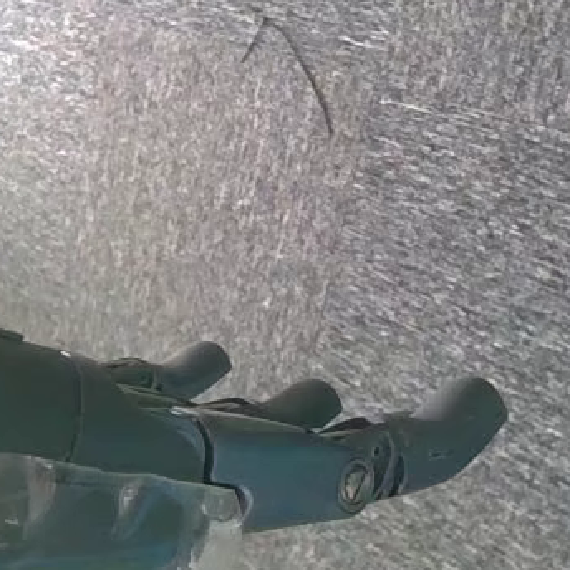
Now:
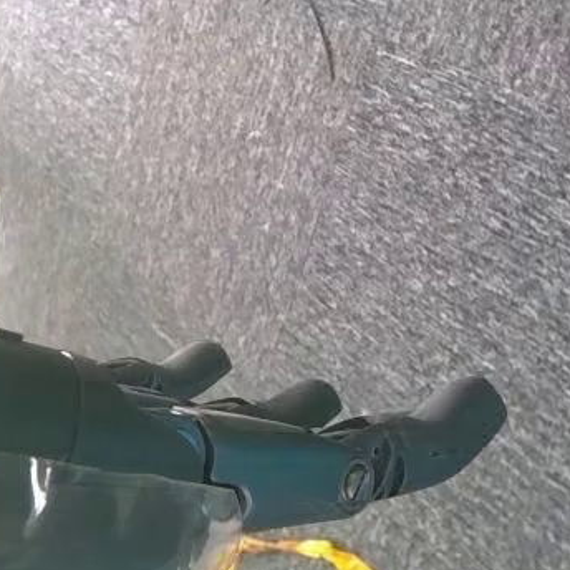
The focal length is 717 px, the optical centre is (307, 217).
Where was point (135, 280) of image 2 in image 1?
hidden
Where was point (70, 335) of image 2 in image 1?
hidden
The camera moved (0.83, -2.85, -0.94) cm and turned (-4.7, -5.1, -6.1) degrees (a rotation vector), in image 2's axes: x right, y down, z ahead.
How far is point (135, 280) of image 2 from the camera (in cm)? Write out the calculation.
In image 1: hidden, so can't triangulate
Depth ~ 122.6 cm
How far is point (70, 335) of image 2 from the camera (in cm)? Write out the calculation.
In image 1: hidden, so can't triangulate
Depth ~ 143.5 cm
